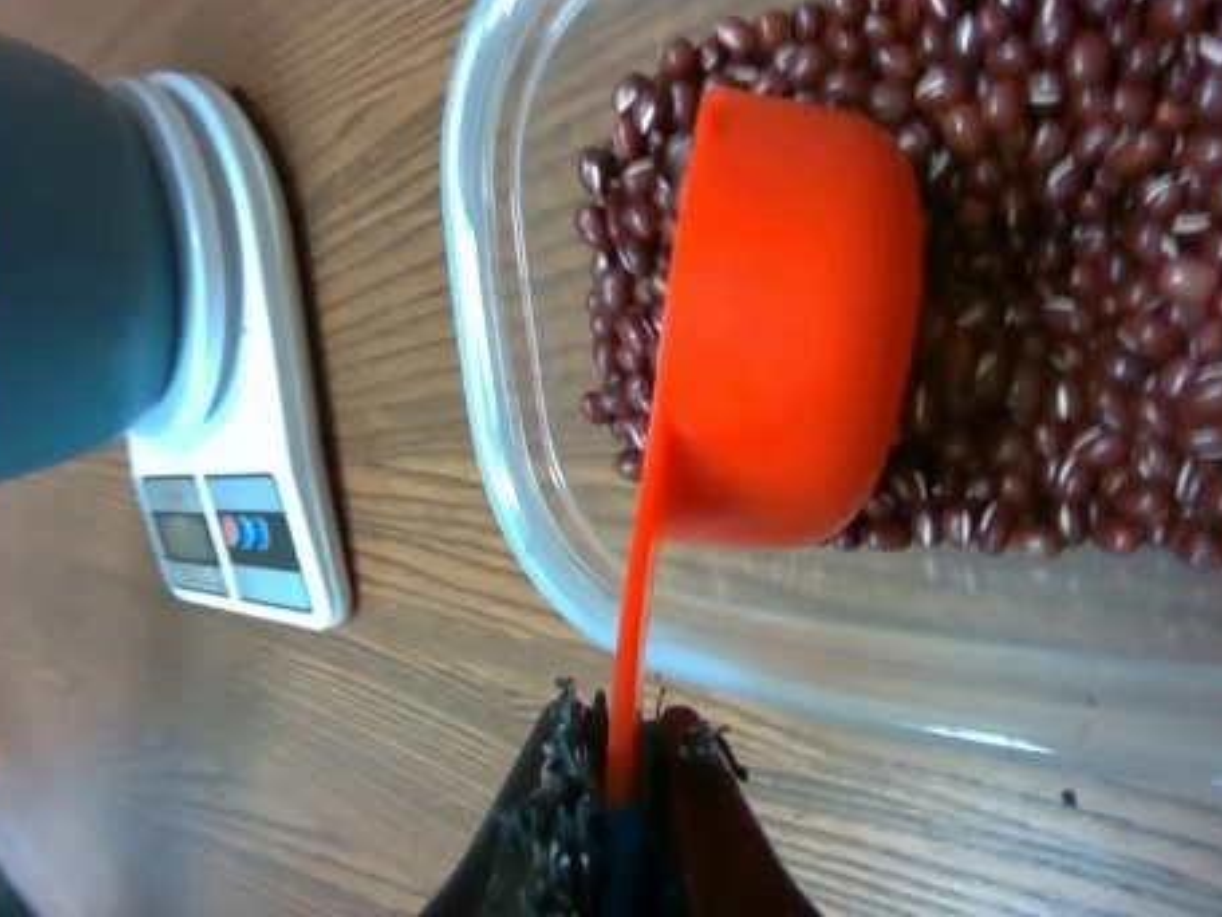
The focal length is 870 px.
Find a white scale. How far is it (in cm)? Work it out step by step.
Position in the image: (229, 462)
Edge pixels: (165, 74), (254, 614)
Size in the image = sqrt((254 - 165)**2 + (614 - 74)**2) = 547 px
True size ~ 21.2 cm
Depth = focal length * true size / size in the image = 870 * 21.2 / 547 = 33.7 cm
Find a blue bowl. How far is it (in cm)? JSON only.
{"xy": [6, 180], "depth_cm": 24.9}
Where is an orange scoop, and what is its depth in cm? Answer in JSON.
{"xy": [794, 285], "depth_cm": 10.5}
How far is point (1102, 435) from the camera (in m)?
0.13
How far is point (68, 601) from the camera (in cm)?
59.0
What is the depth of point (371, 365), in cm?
30.4
